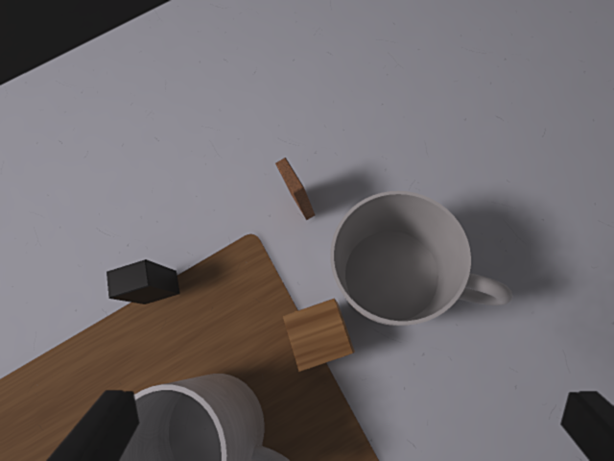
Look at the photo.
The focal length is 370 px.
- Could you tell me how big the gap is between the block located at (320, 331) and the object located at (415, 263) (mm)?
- 7 mm.
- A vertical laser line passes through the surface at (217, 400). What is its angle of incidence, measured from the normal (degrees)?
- 90 deg.
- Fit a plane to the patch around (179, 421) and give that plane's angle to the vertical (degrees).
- 90 deg.
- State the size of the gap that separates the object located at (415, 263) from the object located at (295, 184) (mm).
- 42 mm.
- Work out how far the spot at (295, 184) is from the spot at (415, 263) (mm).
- 119 mm.
